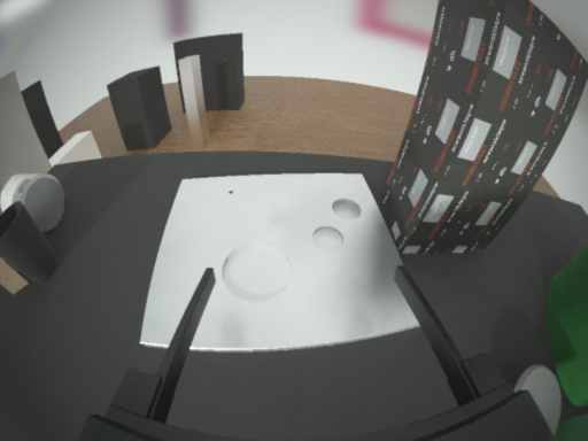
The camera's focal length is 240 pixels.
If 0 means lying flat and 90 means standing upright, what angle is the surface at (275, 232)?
Roughly 0°.
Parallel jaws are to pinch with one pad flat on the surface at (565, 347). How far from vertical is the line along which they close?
Roughly 89°.
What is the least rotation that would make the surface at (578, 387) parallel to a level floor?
Roughly 89°.
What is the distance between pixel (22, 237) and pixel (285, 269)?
Roughly 251 mm.
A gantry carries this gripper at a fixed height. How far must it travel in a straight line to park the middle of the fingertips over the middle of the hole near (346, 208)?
Roughly 106 mm.
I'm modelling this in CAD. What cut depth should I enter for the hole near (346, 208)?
Roughly 7 mm.
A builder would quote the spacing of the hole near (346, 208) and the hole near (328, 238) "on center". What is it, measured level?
Roughly 43 mm.
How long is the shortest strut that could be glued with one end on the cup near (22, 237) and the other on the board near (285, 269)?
Roughly 139 mm.
